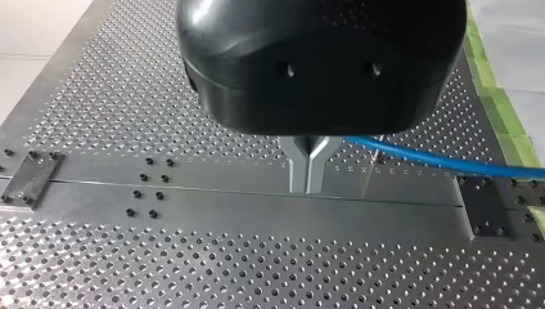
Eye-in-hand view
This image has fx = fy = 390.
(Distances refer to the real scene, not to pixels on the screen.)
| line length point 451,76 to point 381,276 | 43.7 centimeters |
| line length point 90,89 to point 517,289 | 70.3 centimeters |
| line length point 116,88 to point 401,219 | 52.0 centimeters |
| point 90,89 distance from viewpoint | 68.1 centimeters |
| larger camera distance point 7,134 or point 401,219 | point 7,134 |
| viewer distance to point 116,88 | 68.6 centimeters |
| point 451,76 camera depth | 72.3 centimeters |
